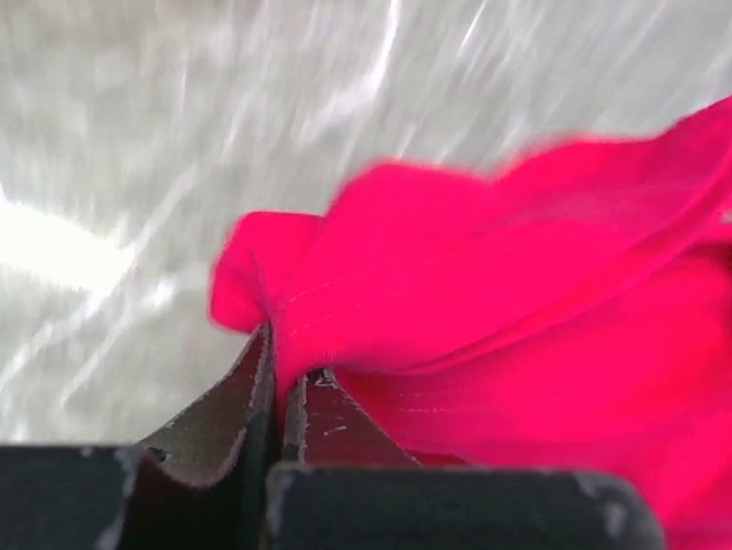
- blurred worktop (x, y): (x=48, y=91)
